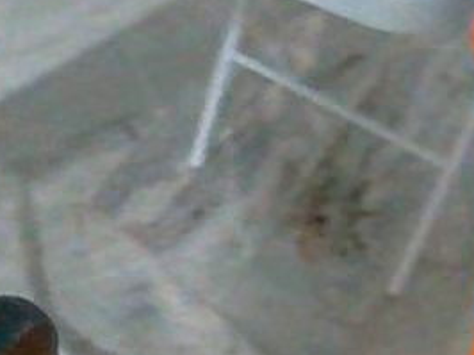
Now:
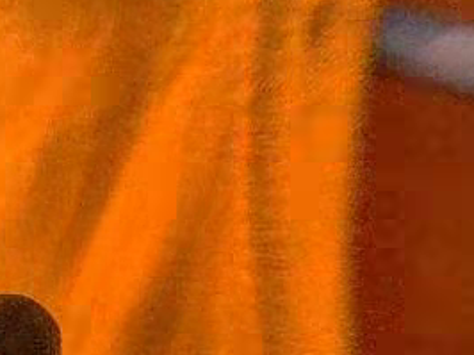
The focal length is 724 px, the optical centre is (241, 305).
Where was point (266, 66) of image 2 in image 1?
out of view
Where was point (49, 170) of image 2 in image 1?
out of view
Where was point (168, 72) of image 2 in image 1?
out of view
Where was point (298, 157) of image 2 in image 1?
out of view
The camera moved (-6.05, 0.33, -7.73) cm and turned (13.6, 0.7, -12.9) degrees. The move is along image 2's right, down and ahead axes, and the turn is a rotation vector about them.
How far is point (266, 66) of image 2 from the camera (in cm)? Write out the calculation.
In image 1: out of view, so can't triangulate
Estimated depth ≈ 8.7 cm
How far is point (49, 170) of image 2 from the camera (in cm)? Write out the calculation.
In image 1: out of view, so can't triangulate
Estimated depth ≈ 10.8 cm
